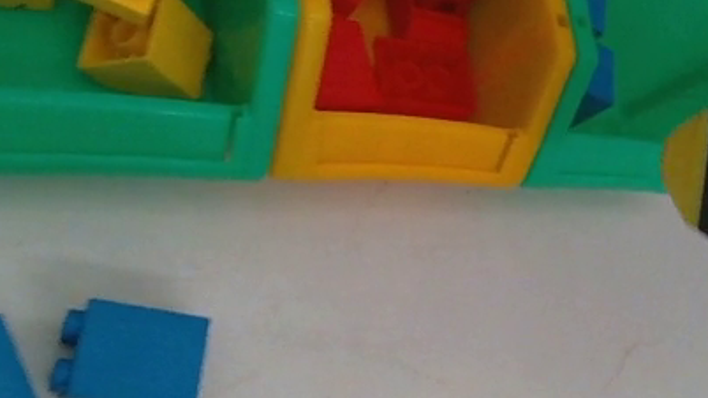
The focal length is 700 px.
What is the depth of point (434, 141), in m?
0.288
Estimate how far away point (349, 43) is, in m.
0.285
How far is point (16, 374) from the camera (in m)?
0.201
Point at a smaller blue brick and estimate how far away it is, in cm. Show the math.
Pixel: (599, 95)
Endpoints: (592, 117), (613, 55)
Size in pixels = √((613 − 592)² + (117 − 55)²) = 65 px
Physical size ≈ 3.4 cm
Distance from the camera = focal length × physical size / size in pixels = 700 × 3.4 / 65 = 36.6 cm
